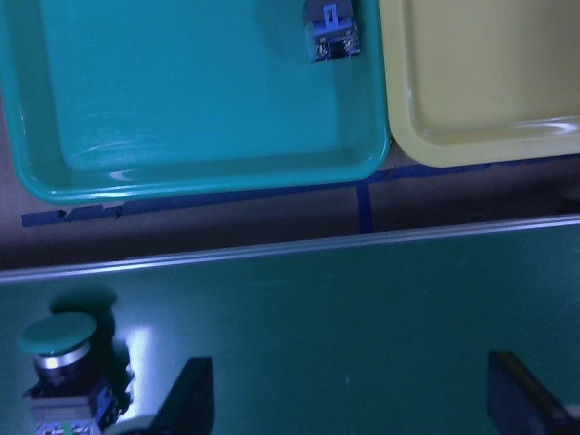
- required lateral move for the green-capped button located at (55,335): left
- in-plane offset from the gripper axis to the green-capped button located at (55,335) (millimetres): 161 left, 27 down
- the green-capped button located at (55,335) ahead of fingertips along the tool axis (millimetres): 96
